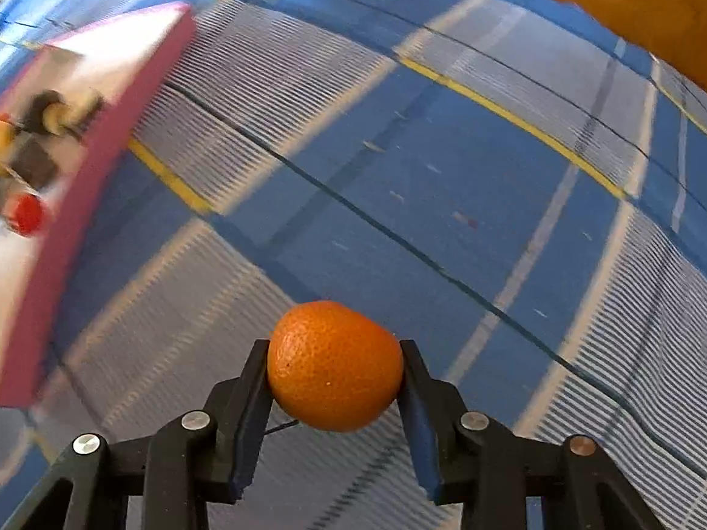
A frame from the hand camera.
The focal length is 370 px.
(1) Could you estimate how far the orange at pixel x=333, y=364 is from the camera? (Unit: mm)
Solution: Looking through the camera, the orange at pixel x=333, y=364 is about 93 mm away.
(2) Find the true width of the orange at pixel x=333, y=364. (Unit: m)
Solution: The span of the orange at pixel x=333, y=364 from edge to edge is 0.038 m.
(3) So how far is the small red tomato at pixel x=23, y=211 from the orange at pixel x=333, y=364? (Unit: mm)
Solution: The distance separating the small red tomato at pixel x=23, y=211 and the orange at pixel x=333, y=364 is roughly 203 mm.
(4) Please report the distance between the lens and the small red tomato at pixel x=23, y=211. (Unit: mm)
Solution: Along the camera's viewing axis, the small red tomato at pixel x=23, y=211 is 163 mm out.
